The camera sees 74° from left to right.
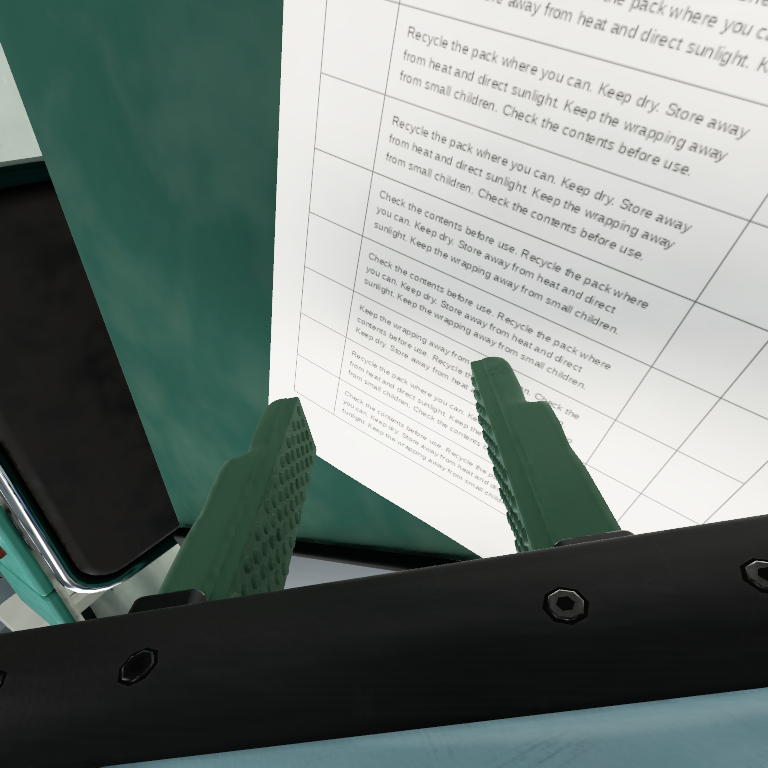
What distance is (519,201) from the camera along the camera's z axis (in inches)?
6.08

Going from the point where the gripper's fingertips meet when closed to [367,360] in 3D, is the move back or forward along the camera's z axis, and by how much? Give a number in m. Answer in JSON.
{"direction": "forward", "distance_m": 0.069}

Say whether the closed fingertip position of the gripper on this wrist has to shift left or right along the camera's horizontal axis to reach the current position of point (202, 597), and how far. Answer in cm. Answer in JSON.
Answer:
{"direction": "left", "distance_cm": 3.2}

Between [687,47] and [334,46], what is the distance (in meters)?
0.101

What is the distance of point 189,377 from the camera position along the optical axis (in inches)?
12.22

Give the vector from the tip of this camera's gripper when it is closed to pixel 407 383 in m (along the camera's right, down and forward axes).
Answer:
(0.008, -0.007, 0.063)

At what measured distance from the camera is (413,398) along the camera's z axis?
21.8 cm

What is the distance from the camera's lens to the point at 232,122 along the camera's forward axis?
0.647 ft

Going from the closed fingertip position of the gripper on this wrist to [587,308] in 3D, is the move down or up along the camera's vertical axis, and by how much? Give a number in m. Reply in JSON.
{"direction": "up", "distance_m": 0.031}

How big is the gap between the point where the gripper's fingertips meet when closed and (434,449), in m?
0.080

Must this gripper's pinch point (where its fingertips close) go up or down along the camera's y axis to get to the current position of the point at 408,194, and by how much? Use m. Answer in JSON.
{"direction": "up", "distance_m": 0.071}

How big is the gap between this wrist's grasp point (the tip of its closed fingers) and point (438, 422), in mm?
69

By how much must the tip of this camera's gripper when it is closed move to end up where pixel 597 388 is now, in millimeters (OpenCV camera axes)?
(70, -5, 19)

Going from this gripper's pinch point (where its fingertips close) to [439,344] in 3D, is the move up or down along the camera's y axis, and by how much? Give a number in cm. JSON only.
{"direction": "up", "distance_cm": 2.2}

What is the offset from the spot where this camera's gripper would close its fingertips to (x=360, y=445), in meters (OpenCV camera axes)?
(-0.013, 0.024, 0.100)

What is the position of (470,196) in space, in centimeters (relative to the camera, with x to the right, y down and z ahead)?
(2.8, -6.0, 16.2)

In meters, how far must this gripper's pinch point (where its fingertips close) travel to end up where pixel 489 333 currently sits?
0.053

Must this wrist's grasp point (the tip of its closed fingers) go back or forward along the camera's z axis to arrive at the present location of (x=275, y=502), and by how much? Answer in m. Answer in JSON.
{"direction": "back", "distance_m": 0.039}

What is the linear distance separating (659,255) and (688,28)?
53 millimetres

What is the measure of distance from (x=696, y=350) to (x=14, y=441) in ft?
1.685
